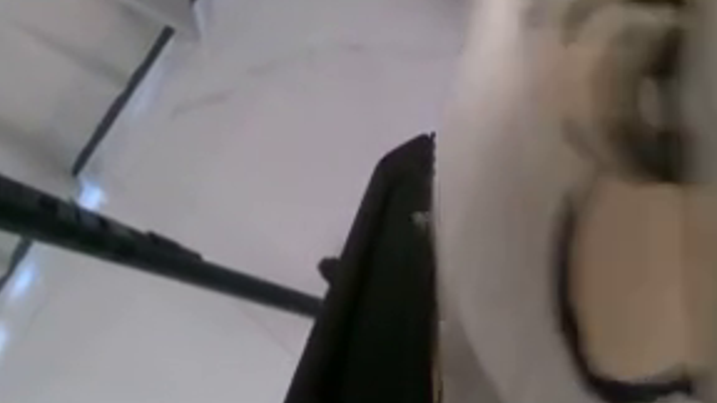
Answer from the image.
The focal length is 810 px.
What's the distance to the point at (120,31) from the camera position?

1.5m.

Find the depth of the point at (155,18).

1.5m.

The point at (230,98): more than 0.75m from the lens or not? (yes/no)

Yes.

